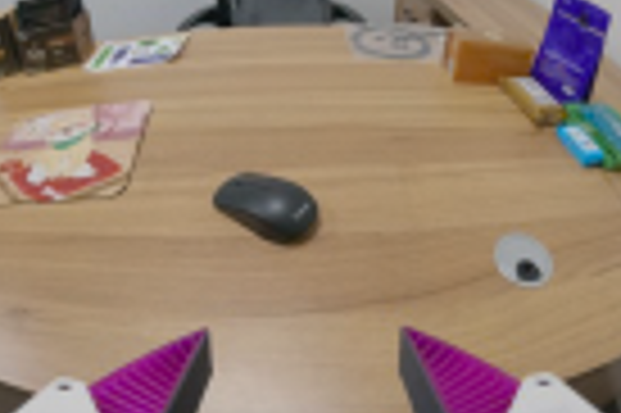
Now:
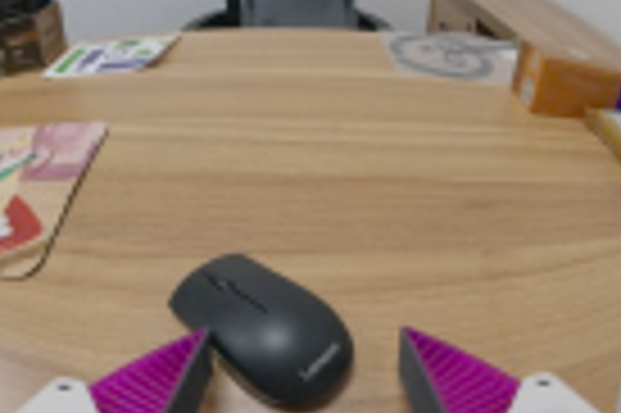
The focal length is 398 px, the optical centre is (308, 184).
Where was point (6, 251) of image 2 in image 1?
[97, 183]
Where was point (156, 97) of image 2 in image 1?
[183, 82]
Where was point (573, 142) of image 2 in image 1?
[484, 101]
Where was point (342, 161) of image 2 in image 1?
[313, 117]
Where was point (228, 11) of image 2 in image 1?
[219, 7]
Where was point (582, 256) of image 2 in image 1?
[473, 170]
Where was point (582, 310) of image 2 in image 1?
[468, 199]
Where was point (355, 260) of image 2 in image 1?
[320, 169]
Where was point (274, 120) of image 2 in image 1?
[268, 94]
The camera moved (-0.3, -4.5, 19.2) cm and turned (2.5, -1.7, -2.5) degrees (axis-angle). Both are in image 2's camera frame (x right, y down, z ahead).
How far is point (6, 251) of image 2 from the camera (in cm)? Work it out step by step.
Match in image 1: (97, 183)
Lens distortion: too large to triangulate
Depth by eye ~ 23.6 cm
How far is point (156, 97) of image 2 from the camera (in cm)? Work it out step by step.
Match in image 1: (183, 82)
Lens distortion: too large to triangulate
Depth by eye ~ 42.2 cm
